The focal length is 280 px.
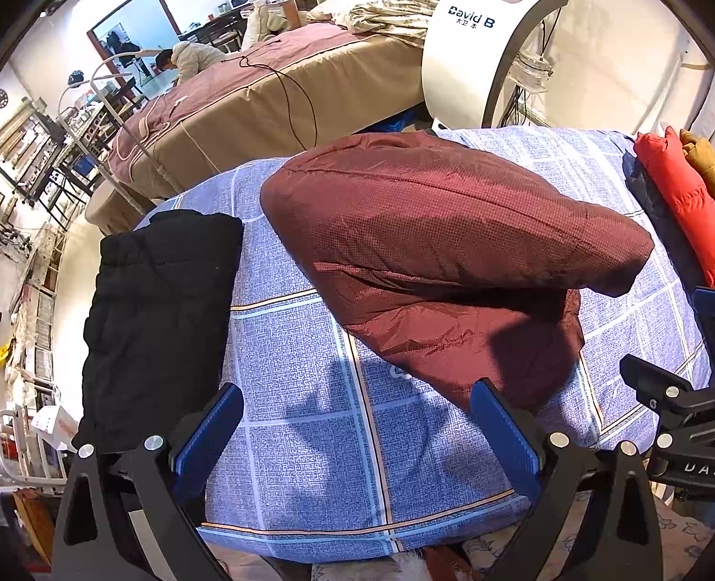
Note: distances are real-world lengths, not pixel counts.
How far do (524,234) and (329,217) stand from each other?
0.23 metres

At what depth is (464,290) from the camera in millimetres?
410

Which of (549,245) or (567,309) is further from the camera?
(567,309)

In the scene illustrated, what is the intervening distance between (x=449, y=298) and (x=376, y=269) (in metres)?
0.15

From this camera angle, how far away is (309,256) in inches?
15.51

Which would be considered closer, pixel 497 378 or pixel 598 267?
pixel 598 267

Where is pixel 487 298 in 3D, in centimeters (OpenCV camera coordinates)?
(21.7, 1.2, 43.3)

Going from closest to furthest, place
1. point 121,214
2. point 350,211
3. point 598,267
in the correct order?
1. point 598,267
2. point 350,211
3. point 121,214

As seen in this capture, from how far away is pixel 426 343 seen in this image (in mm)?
421

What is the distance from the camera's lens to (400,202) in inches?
12.21

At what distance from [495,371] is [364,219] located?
30.3cm

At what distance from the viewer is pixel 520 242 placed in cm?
26.1

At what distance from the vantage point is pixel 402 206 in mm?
309

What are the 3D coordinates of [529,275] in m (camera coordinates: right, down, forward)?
(0.198, -0.018, 0.279)

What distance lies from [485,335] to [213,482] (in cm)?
53.6

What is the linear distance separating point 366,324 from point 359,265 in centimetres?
10.9

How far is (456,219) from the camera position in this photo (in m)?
0.28

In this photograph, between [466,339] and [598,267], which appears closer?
[598,267]

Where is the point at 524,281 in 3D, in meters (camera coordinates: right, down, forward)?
(0.199, -0.011, 0.293)

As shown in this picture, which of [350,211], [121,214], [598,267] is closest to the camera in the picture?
[598,267]

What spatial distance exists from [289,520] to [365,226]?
1.502ft

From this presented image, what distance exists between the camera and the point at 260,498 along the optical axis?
34.7 cm

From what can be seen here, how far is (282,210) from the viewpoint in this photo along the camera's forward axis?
0.40 meters
